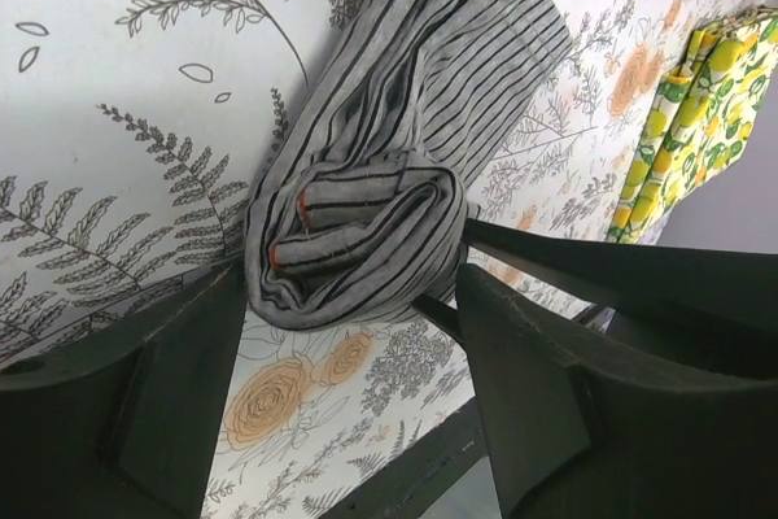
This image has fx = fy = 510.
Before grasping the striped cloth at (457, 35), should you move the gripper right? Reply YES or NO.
YES
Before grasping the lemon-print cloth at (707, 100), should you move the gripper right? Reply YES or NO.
YES
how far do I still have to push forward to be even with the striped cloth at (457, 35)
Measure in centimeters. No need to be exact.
About 6 centimeters
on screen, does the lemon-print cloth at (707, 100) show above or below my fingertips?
Above
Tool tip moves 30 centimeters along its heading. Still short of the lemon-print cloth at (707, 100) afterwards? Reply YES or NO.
NO
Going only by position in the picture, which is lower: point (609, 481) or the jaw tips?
Point (609, 481)
